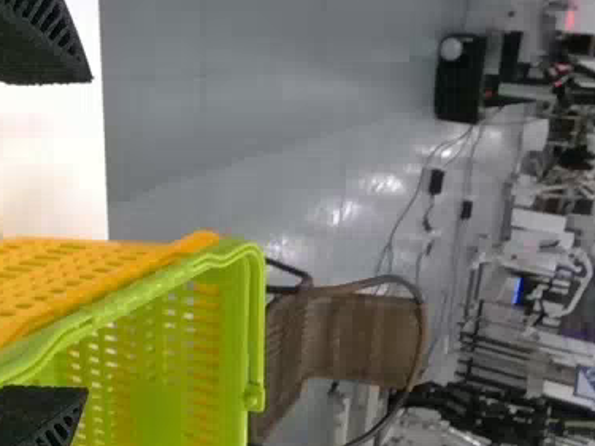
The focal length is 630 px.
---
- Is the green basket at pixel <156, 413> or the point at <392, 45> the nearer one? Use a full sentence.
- When the green basket at pixel <156, 413> and the point at <392, 45> are compared by distance to the camera, the closer is the green basket at pixel <156, 413>.
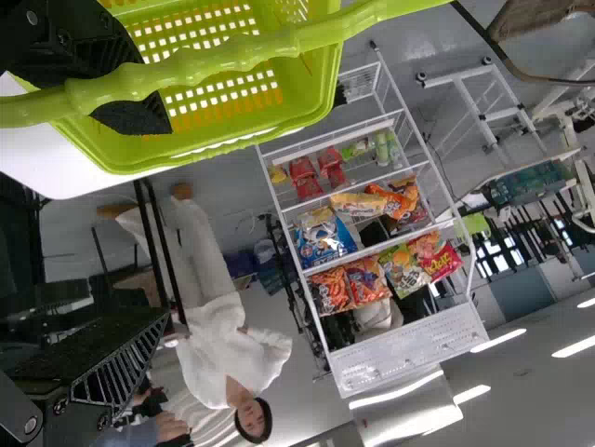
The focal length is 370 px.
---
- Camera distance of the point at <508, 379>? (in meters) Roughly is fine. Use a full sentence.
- Relative to the camera, the point at <508, 379> sits at a depth of 4.9 m.
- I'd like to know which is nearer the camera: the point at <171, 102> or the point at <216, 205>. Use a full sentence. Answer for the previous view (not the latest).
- Looking at the point at <171, 102> and the point at <216, 205>, what sits nearer the lens is the point at <171, 102>.
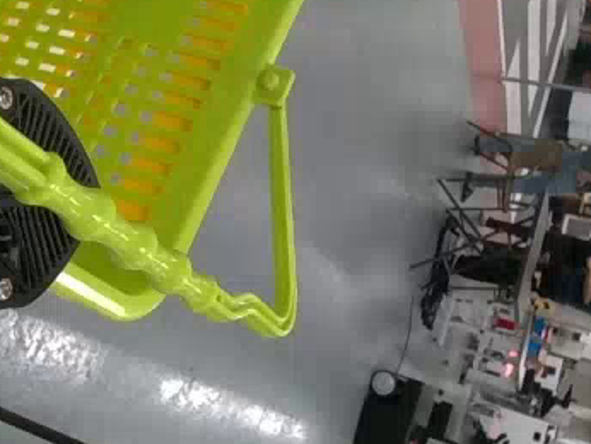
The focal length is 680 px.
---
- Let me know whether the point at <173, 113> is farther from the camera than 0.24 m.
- yes
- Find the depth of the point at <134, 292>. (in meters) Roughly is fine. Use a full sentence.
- Looking through the camera, the point at <134, 292> is about 0.3 m away.
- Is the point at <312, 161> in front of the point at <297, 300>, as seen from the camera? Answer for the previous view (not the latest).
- yes
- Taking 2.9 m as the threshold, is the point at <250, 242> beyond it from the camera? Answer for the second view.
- yes
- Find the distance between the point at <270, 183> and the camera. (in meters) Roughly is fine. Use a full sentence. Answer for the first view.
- The z-distance from the camera to the point at <270, 183> is 2.4 m.
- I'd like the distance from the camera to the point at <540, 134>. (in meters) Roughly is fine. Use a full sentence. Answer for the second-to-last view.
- The distance between the lens and the point at <540, 134> is 3.9 m.
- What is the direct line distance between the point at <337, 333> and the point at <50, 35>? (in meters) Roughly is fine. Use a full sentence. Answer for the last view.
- Measured point to point, the point at <337, 333> and the point at <50, 35> are 3.2 m apart.
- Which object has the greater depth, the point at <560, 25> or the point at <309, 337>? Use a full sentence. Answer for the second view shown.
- Of the point at <560, 25> and the point at <309, 337>, the more distant from the viewpoint is the point at <309, 337>.
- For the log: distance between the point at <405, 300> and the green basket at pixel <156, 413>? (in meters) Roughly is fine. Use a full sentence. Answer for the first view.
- The estimated distance from the green basket at pixel <156, 413> to the point at <405, 300> is 1.5 m.
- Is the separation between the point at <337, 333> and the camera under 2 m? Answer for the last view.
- no
